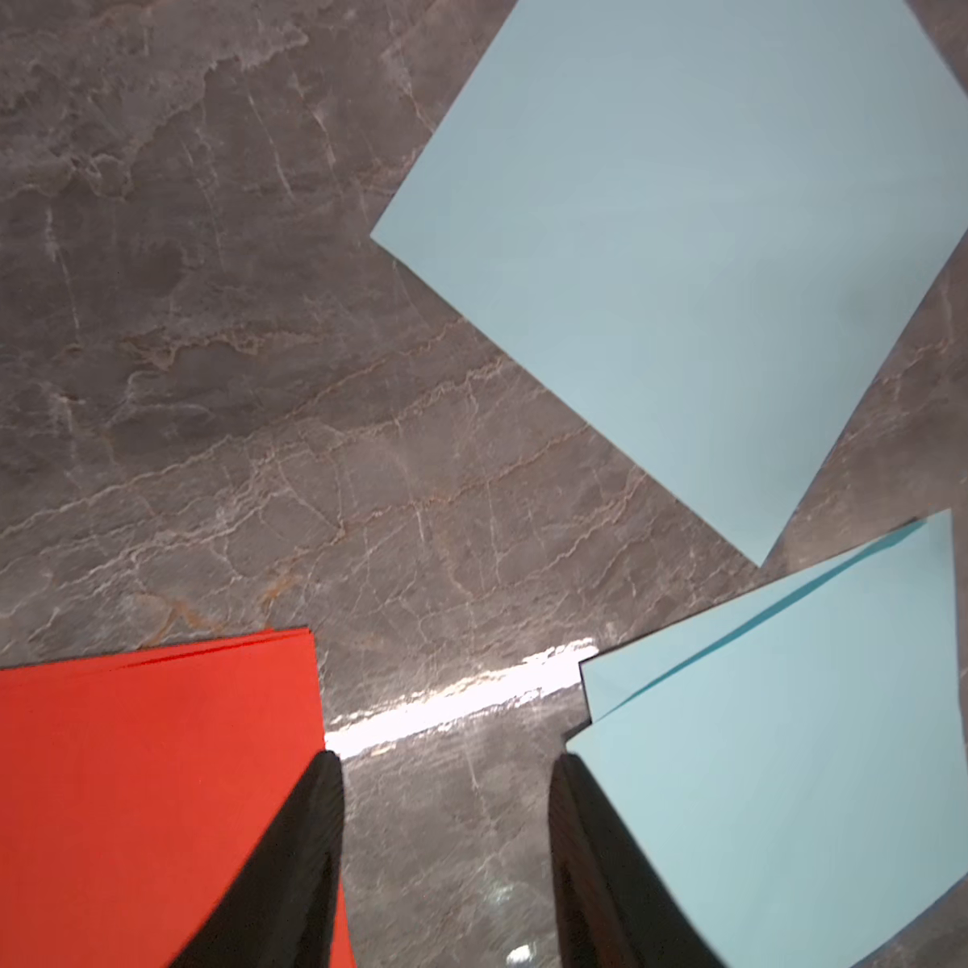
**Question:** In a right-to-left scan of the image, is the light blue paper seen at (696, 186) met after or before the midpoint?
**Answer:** Before

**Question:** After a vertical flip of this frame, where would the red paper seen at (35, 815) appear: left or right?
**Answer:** Left

